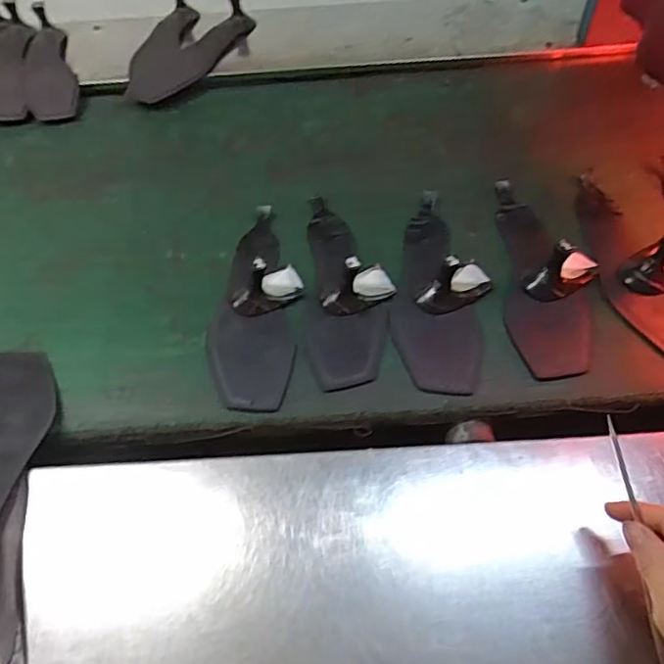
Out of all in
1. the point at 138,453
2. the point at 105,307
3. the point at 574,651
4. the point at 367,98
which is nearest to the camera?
the point at 574,651

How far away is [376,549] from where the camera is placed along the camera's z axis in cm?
42.3

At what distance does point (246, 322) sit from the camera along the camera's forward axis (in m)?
0.568

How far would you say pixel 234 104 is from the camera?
78.2 cm

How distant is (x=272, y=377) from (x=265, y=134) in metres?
0.375

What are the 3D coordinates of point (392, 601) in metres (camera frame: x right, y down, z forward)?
(0.044, 0.197, 0.404)

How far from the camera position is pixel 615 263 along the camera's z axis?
58.2 centimetres

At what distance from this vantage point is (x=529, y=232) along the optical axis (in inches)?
24.60

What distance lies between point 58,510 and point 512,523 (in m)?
0.370

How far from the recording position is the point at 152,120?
2.568 ft

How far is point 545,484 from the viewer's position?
44.8 centimetres

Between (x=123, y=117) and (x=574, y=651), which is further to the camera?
(x=123, y=117)

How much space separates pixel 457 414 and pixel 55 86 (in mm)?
731

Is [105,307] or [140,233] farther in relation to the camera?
[140,233]

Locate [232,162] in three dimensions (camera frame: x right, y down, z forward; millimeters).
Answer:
(-129, -221, 719)

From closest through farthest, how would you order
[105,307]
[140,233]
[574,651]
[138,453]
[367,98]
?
[574,651]
[138,453]
[105,307]
[140,233]
[367,98]

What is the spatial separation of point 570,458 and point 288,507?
23.3cm

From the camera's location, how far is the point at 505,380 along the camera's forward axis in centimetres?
51.5

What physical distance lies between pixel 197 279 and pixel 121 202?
0.589 ft

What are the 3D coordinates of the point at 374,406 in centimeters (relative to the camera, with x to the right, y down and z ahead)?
(3.9, 6.9, 51.0)

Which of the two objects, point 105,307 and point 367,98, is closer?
point 105,307

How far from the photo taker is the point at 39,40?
86.8 centimetres

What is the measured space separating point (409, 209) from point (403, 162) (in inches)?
3.25
